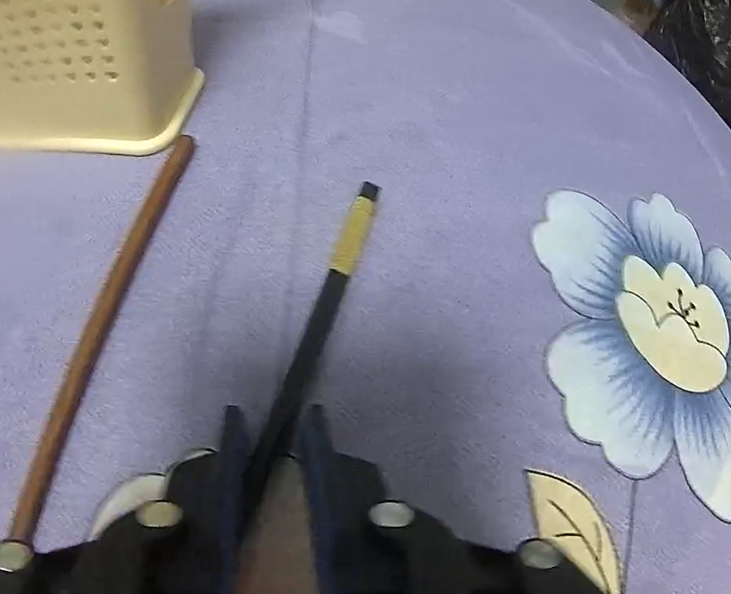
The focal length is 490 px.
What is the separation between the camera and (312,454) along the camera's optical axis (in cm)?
10.2

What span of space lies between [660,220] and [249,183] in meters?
0.183

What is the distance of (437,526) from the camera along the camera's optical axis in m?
0.078

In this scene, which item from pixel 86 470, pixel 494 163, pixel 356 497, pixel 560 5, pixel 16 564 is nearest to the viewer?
pixel 16 564

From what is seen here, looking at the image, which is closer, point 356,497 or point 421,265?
point 356,497

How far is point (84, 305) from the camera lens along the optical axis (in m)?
0.136

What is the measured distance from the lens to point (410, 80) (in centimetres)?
22.0

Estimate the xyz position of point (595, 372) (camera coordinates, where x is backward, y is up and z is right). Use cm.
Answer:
(-15.1, -2.5, 7.9)

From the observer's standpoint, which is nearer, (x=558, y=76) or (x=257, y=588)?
(x=257, y=588)

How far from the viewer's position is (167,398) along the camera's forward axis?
0.126m

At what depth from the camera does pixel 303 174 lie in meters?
0.178

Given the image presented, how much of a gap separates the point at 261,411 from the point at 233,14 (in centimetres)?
22.7

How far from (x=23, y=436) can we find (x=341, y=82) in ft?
0.635

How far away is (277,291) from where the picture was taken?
14.9 cm

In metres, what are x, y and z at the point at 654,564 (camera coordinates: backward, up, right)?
(-0.119, -0.082, 0.096)

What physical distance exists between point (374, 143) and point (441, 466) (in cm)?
12.6

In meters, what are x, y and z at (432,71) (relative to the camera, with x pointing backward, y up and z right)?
(-0.227, 0.112, 0.037)

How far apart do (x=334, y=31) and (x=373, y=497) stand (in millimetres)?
235

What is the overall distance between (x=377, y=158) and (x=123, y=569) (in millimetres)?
165

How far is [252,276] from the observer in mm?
151

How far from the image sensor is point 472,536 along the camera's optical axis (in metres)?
0.120

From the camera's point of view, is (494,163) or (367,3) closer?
(494,163)

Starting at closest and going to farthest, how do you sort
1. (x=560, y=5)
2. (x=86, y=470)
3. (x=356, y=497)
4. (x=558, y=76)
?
(x=356, y=497) → (x=86, y=470) → (x=558, y=76) → (x=560, y=5)
